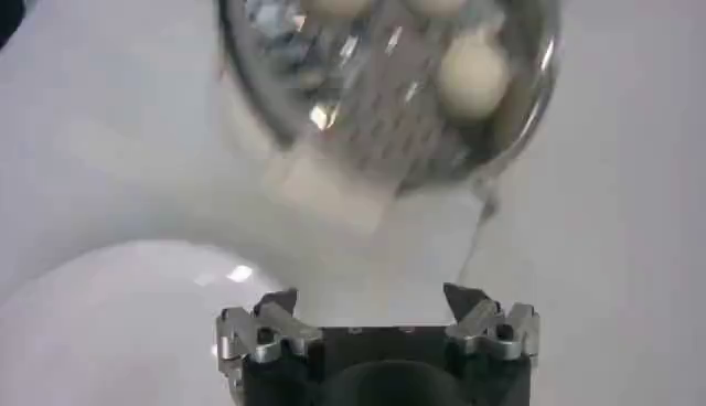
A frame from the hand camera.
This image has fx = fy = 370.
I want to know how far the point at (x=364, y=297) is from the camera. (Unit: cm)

49.1 cm

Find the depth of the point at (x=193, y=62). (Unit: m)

0.407 m

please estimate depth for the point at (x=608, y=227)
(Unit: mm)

459 mm

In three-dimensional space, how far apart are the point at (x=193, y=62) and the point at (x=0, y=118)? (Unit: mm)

181 mm

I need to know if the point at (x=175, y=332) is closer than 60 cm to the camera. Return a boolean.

true

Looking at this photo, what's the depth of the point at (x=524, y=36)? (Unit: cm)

36.8 cm

